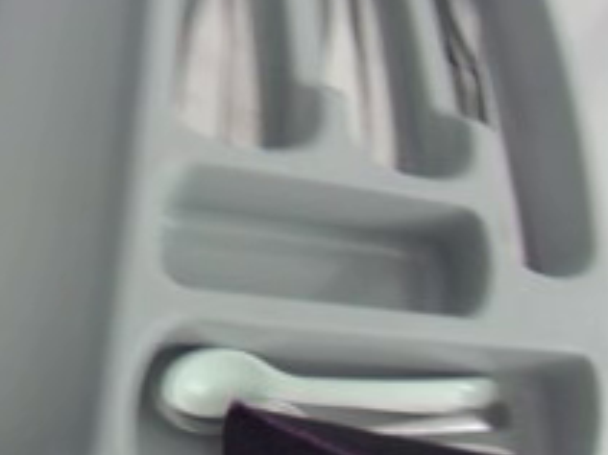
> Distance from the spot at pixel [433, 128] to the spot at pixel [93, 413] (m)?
0.182 m
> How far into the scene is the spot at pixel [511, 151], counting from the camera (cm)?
31.9 cm
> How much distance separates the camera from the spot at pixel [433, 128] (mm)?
279 mm
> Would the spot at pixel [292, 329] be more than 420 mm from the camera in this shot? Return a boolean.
False
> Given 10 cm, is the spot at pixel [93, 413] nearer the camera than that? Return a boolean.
False
